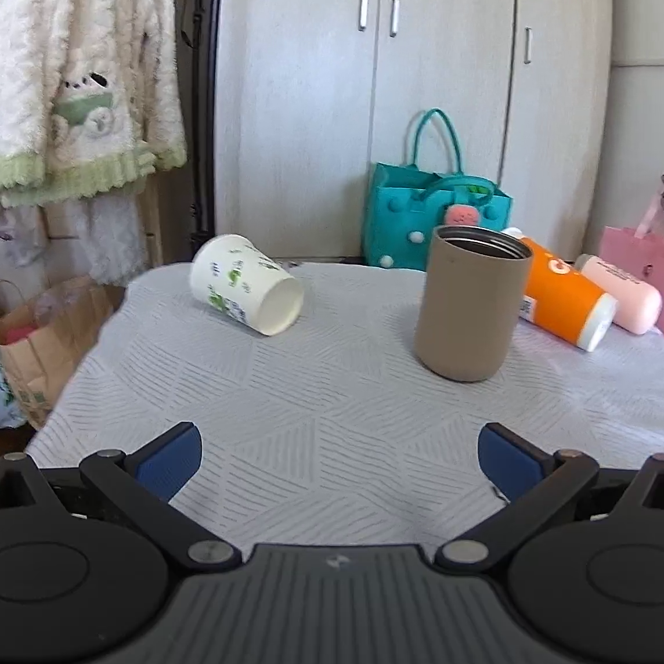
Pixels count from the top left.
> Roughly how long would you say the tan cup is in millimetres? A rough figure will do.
119 mm
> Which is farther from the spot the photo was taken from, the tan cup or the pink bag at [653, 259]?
the pink bag
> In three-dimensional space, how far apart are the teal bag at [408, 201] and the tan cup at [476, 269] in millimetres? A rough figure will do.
577 mm
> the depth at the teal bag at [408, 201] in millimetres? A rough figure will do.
811 mm
